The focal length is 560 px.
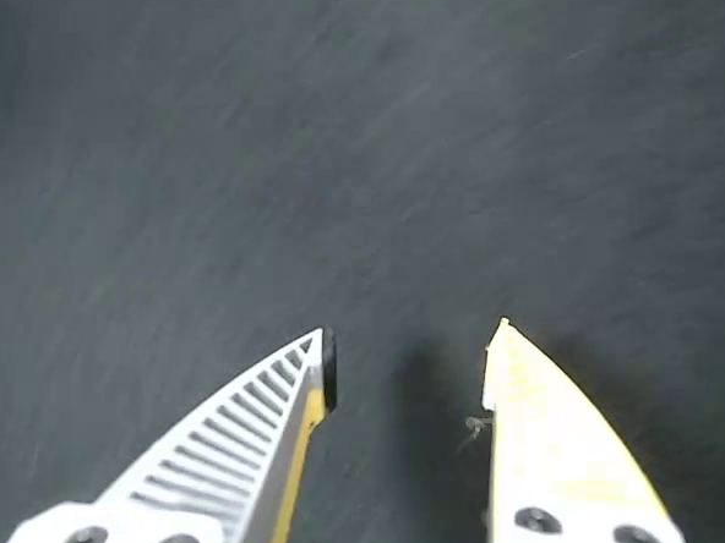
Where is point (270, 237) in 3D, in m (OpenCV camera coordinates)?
(-0.026, -0.009, 0.156)

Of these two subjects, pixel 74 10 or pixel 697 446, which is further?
pixel 74 10

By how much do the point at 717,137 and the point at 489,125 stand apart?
2.24 inches

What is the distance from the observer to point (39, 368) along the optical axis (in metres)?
0.16

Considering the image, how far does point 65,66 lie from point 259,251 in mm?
90

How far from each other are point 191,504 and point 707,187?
13.8cm

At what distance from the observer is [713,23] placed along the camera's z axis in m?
0.15

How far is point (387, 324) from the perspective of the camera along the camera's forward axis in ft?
0.48

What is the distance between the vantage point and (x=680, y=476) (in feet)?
0.43

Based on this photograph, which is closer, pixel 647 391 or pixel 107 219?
pixel 647 391

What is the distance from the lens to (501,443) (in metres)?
0.09

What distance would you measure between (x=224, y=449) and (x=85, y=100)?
5.25 inches

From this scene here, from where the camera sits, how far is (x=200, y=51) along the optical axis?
169 mm

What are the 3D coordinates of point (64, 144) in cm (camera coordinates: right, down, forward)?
(-9.2, -3.9, 17.0)

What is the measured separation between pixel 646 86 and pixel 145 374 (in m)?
0.16

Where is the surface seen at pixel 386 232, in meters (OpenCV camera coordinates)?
(0.007, -0.011, 0.151)

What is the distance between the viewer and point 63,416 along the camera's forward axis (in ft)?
0.51

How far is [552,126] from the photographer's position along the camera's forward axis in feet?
0.49

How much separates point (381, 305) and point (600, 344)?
2.17 inches

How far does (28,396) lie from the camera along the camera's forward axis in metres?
0.16
